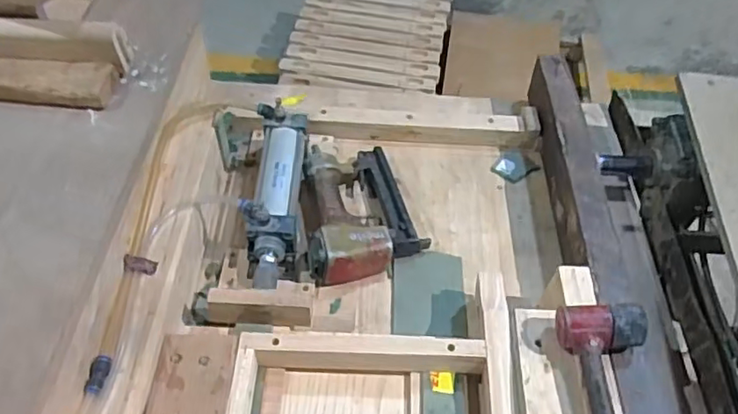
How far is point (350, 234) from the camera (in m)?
0.791
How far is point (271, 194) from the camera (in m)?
0.760
